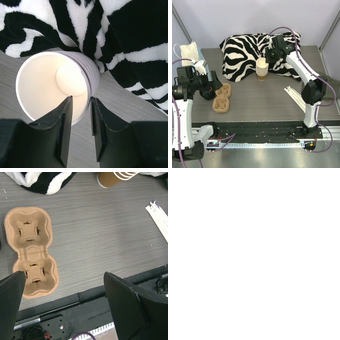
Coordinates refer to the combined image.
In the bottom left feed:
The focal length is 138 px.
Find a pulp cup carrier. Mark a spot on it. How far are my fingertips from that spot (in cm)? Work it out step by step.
Where the fingertips would meet: at (64, 273), depth ≈ 14.9 cm
Pulp cup carrier: at (32, 252), depth ≈ 32.1 cm
Forward = object depth - fingertip depth = 32.1 - 14.9 = 17.2 cm
Right of the fingertips ≈ -7.9 cm
Down from the fingertips ≈ -2.8 cm
Straight-line distance = sqrt(forward^2 + right^2 + down^2) = sqrt(17.2^2 + (-7.9)^2 + (-2.8)^2) = 19.1 cm
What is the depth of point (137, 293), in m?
0.085
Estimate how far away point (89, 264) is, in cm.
46.0
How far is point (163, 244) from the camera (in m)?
0.569
